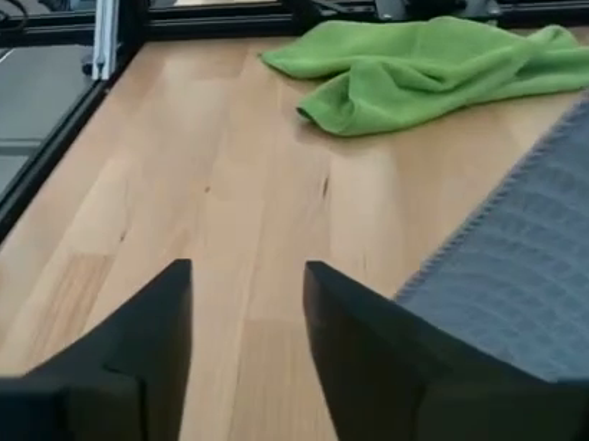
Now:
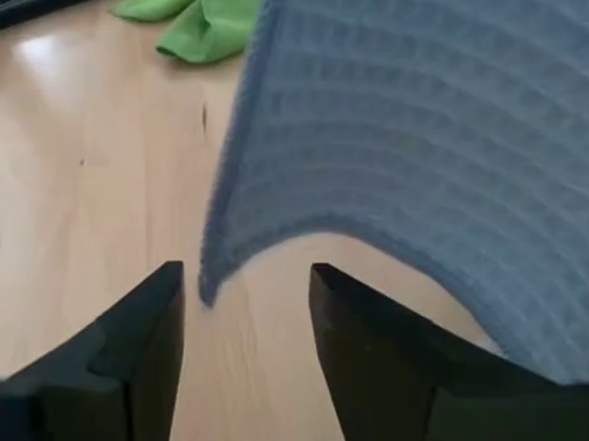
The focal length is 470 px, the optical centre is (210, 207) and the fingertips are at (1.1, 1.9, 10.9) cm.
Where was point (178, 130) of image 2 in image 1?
[299, 190]
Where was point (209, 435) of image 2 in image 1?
out of view
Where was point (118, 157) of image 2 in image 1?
[240, 196]
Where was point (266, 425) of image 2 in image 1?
out of view
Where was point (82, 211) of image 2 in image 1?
[200, 234]
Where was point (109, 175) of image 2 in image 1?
[229, 210]
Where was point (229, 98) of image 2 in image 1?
[353, 176]
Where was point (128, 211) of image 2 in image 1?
[240, 248]
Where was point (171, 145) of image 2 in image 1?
[290, 202]
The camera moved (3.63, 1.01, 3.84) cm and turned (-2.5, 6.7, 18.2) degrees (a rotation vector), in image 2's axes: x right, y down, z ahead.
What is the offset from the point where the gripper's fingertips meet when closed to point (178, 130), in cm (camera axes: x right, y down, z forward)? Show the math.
In image 1: (299, 190)
Lens distortion: small
Corrected for the turn = (299, 190) rotated by (2.5, -6.7, -18.2) degrees = (231, 152)
Disparity in x = 231 − 178 = 53 px
Pixels from centre = 231 − 210 = 21 px
Depth = (focal length × move right − pixels from centre × move ahead) / disparity = (470 × 3.63 − 21 × 3.84) / 53 = (1706.1 − 80.64) / 53 = 1625.46 / 53 = 30.7 cm
Right of the camera = (x − centre x) × depth / focal length = (178 − 210) × 30.7 / 470 = -2.1 cm
Down from the camera = (y − centre y) × depth / focal length = (130 − 207) × 30.7 / 470 = -5.0 cm
From the fingertips = (right, down, depth) − fingertips = (-2.1, -5.0, 30.7) − (1.1, 1.9, 10.9) = (-3.2, -6.9, 19.8) cm
Between the fingers? no
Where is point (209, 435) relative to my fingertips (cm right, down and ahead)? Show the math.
In image 1: out of view, so can't triangulate
Estimated depth ≈ 17.4 cm
Right of the camera = (x − centre x) × depth / focal length = (209 − 210) × 17.4 / 470 = 0.0 cm
Down from the camera = (y − centre y) × depth / focal length = (435 − 207) × 17.4 / 470 = 8.4 cm
From the fingertips = (right, down, depth) − fingertips = (0.0, 8.4, 17.4) − (1.1, 1.9, 10.9) = (-1.1, 6.5, 6.5) cm
Between the fingers? no
